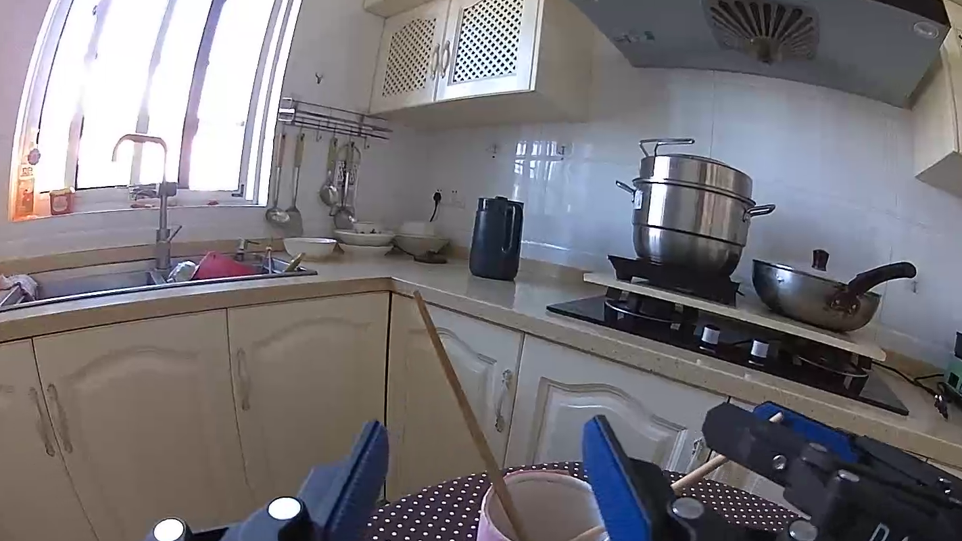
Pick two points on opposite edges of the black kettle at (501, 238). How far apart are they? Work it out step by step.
Real size ≈ 14.0 cm
Endpoints: (472, 235), (521, 241)
Size in pixels = √((521 - 472)² + (241 - 235)²) = 49 px
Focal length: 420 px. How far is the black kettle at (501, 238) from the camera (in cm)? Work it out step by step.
Depth = focal length · real size / size in pixels = 420 · 14.0 / 49 = 120.0 cm
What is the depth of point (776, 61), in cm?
67.8
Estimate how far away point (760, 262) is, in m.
0.707
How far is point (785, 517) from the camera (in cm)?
34.6
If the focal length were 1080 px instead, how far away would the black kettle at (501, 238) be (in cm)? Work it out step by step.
Depth = focal length · real size / size in pixels = 1080 · 14.0 / 49 = 308.6 cm
